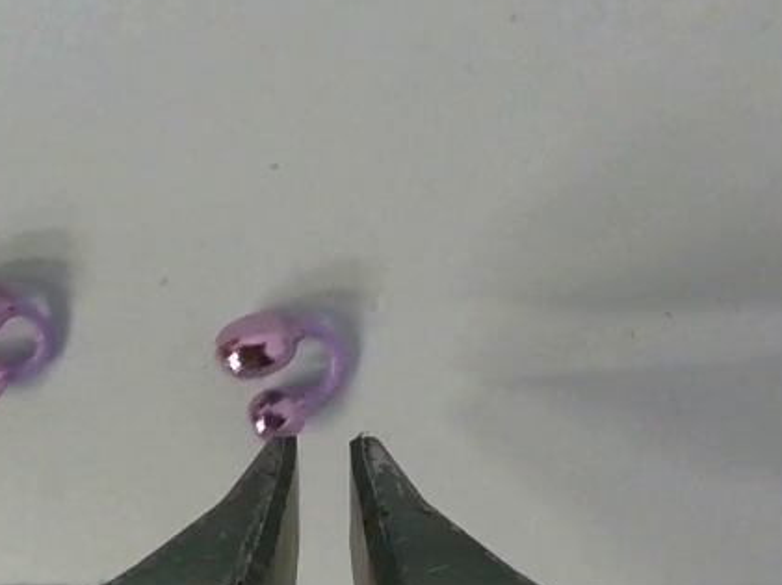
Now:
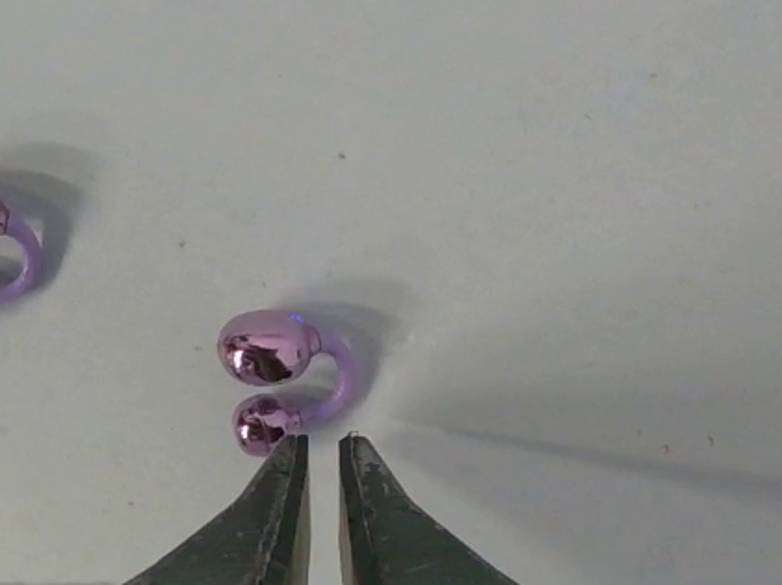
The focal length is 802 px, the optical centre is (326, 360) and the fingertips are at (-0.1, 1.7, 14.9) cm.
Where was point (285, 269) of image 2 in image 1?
[256, 277]
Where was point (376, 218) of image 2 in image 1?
[320, 211]
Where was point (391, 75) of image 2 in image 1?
[296, 87]
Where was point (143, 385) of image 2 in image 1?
[165, 411]
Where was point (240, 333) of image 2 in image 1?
[231, 338]
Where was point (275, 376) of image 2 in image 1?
[271, 367]
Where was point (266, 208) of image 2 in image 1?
[226, 231]
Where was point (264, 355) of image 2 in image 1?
[256, 352]
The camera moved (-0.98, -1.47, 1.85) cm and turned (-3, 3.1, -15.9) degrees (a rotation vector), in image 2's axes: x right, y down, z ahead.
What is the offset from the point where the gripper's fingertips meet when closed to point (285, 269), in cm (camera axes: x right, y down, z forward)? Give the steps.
In image 1: (256, 277)
Lens distortion: small
With the camera's turn undone = (256, 277) rotated by (3, -3.1, 15.9) degrees = (244, 212)
Parallax in y = 212 − 269 = -57 px
Pixels from centre = 212 − 360 = -148 px
Depth = (focal length × move down − pixels from centre × move ahead) / parallax = (802 × (-1.47) − (-148) × 1.85) / (-57) = (-1178.94 − (-273.8)) / (-57) = -905.14 / (-57) = 15.9 cm
Right of the camera = (x − centre x) × depth / focal length = (285 − 326) × 15.9 / 802 = -0.8 cm
Down from the camera = (y − centre y) × depth / focal length = (269 − 360) × 15.9 / 802 = -1.8 cm
From the fingertips = (right, down, depth) − fingertips = (-0.8, -1.8, 15.9) − (-0.1, 1.7, 14.9) = (-0.7, -3.5, 1.0) cm
If I closed now, would that point be between the fingertips? no
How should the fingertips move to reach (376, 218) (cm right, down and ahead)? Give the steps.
In image 1: (320, 211)
Lens distortion: small
With the camera's turn undone = (320, 211) rotated by (3, -3.1, 15.9) degrees = (324, 166)
Parallax in x = 324 − 376 = -52 px
Pixels from centre = 324 − 326 = -2 px
Depth = (focal length × move right − pixels from centre × move ahead) / parallax = (802 × (-0.98) − (-2) × 1.85) / (-52) = (-785.96 − (-3.7)) / (-52) = -782.26 / (-52) = 15.0 cm
Right of the camera = (x − centre x) × depth / focal length = (376 − 326) × 15.0 / 802 = 0.9 cm
Down from the camera = (y − centre y) × depth / focal length = (218 − 360) × 15.0 / 802 = -2.7 cm
From the fingertips = (right, down, depth) − fingertips = (0.9, -2.7, 15.0) − (-0.1, 1.7, 14.9) = (1.0, -4.4, 0.1) cm
If I closed now, would that point be between the fingertips? no
